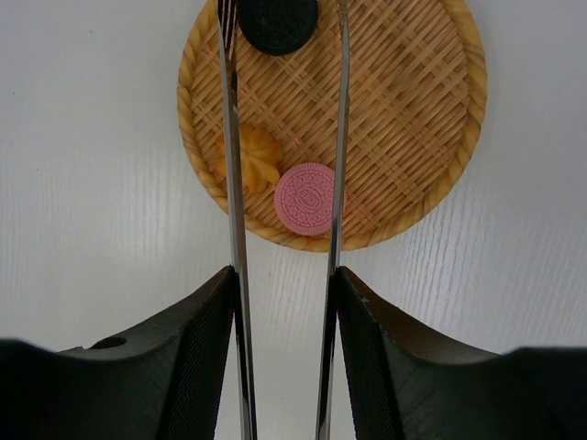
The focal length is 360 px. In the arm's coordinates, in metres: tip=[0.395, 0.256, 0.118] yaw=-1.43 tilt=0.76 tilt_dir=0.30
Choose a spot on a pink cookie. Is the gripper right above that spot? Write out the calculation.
Pink cookie: pixel (307, 197)
Going straight down, the gripper lands at: (303, 240)
Error right in the picture ~ 0.003 m
Error up in the picture ~ 0.027 m
Picture right, in the arm's axes = (cos(yaw), sin(yaw)) = (cos(-1.43), sin(-1.43)) = (0.140, -0.990)
Picture up, in the arm's axes = (-sin(yaw), cos(yaw)) = (0.990, 0.140)
Move = error right * picture right + error up * picture up = 0.003 * (0.140, -0.990) + 0.027 * (0.990, 0.140) = (0.027, 0.001) m
New position = tip + move = (0.395, 0.256) + (0.027, 0.001) = (0.422, 0.257) m
Length of the move = sqrt(0.027**2 + 0.001**2) = 0.027 m
Lined up (within 0.02 m)? 0.027 >= 0.02, so no
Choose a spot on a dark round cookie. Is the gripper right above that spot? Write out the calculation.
Dark round cookie: pixel (279, 19)
Going straight down, the gripper lands at: (303, 240)
Error right in the picture ~ -0.013 m
Error up in the picture ~ 0.126 m
Picture right, in the arm's axes = (cos(yaw), sin(yaw)) = (cos(-1.43), sin(-1.43)) = (0.140, -0.990)
Picture up, in the arm's axes = (-sin(yaw), cos(yaw)) = (0.990, 0.140)
Move = error right * picture right + error up * picture up = -0.013 * (0.140, -0.990) + 0.126 * (0.990, 0.140) = (0.123, 0.031) m
New position = tip + move = (0.395, 0.256) + (0.123, 0.031) = (0.518, 0.287) m
Length of the move = sqrt(0.123**2 + 0.031**2) = 0.127 m
Lined up (within 0.02 m)? 0.127 >= 0.02, so no
